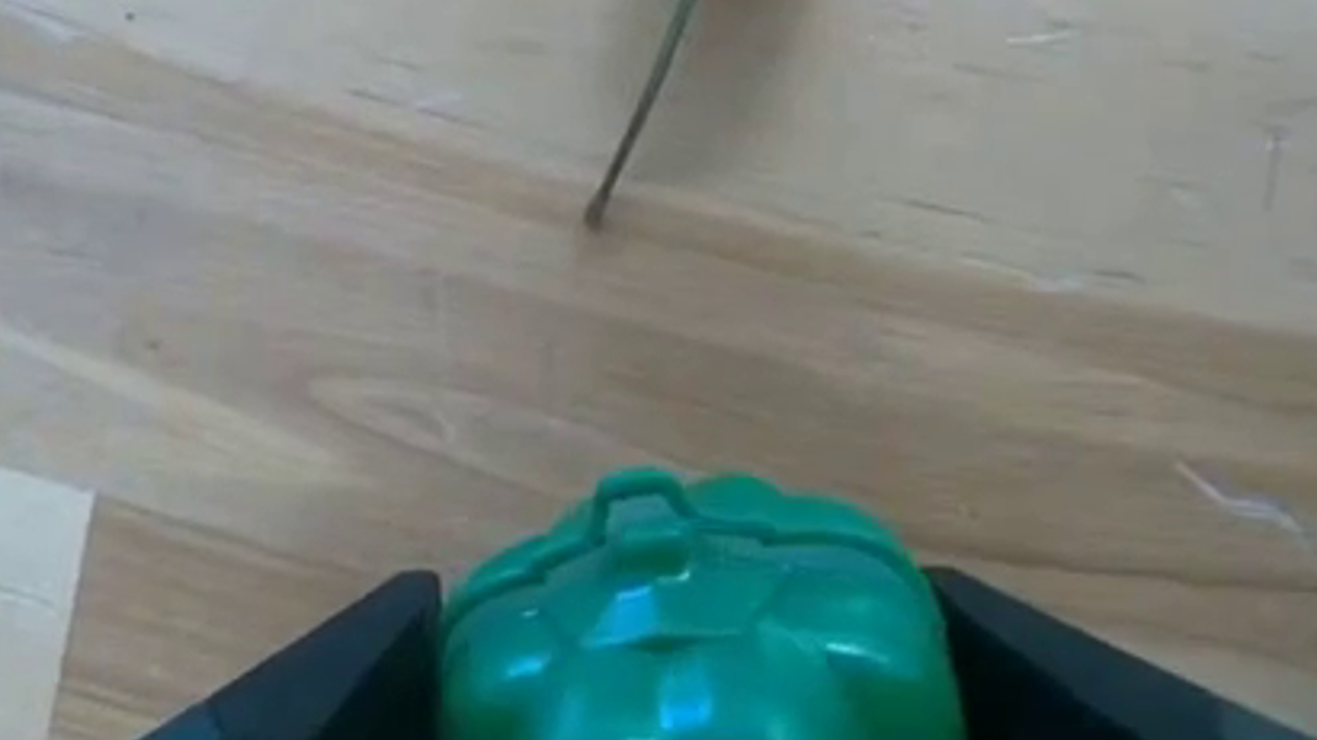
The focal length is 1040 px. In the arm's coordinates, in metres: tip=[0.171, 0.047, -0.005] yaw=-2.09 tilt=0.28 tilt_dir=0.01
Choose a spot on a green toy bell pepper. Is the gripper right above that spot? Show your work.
Green toy bell pepper: pixel (690, 722)
Going straight down, the gripper lands at: (685, 617)
Offset right in the picture: about 0.002 m
Offset up in the picture: about 0.002 m
Picture right, in the arm's axes = (cos(yaw), sin(yaw)) = (cos(-2.09), sin(-2.09)) = (-0.496, -0.868)
Picture up, in the arm's axes = (-sin(yaw), cos(yaw)) = (0.868, -0.496)
Move = offset right * picture right + offset up * picture up = 0.002 * (-0.496, -0.868) + 0.002 * (0.868, -0.496) = (0.001, -0.003) m
New position = tip + move = (0.171, 0.047) + (0.001, -0.003) = (0.172, 0.044) m
Distance to move = sqrt(0.001^2 + (-0.003)^2) = 0.003 m
Lined up (within 0.02 m)? 0.003 < 0.02, so yes
